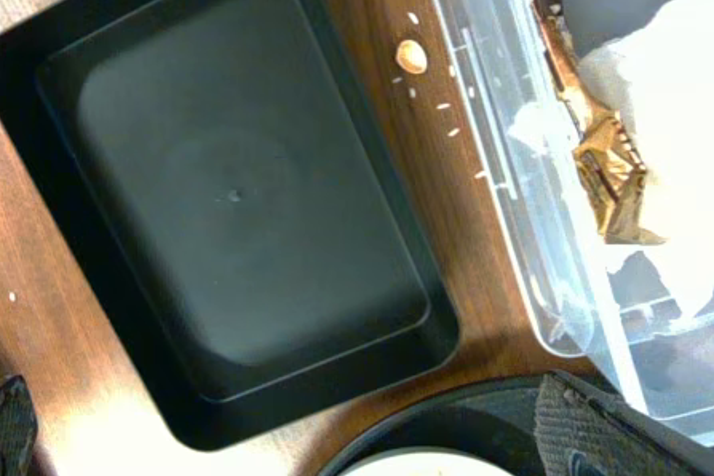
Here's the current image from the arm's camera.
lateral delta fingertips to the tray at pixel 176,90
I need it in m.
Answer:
Left 0.068 m.
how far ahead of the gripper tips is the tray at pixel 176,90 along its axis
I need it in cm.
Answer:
Roughly 24.5 cm.
